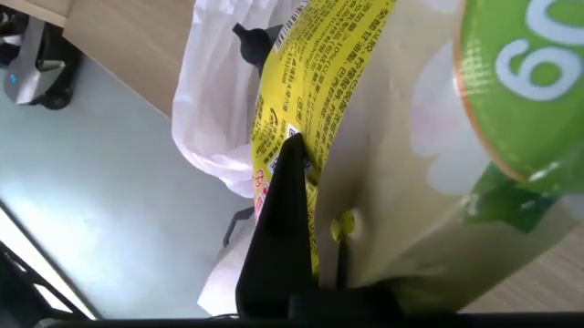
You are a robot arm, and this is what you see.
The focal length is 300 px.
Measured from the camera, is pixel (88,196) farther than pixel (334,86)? yes
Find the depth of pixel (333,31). about 109 millimeters
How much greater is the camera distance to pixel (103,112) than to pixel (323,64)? about 1431 millimeters
